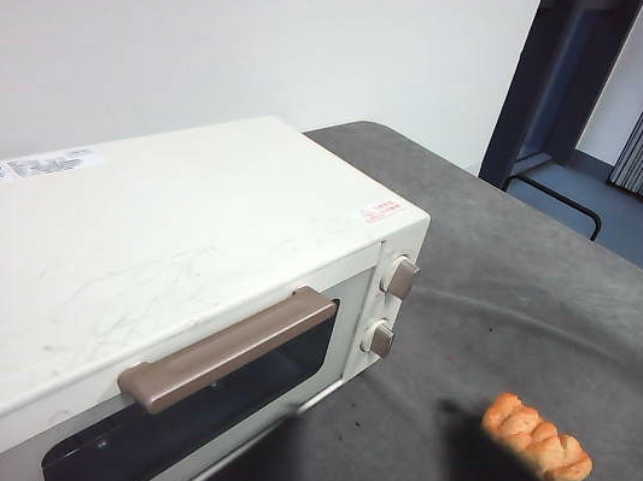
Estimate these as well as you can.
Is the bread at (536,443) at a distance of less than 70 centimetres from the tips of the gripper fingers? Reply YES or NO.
YES

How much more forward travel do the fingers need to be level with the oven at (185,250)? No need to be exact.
23 centimetres

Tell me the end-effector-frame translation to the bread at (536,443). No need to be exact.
right: 15 centimetres, down: 25 centimetres, forward: 33 centimetres

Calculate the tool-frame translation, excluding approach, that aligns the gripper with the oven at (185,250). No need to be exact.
left: 12 centimetres, down: 3 centimetres

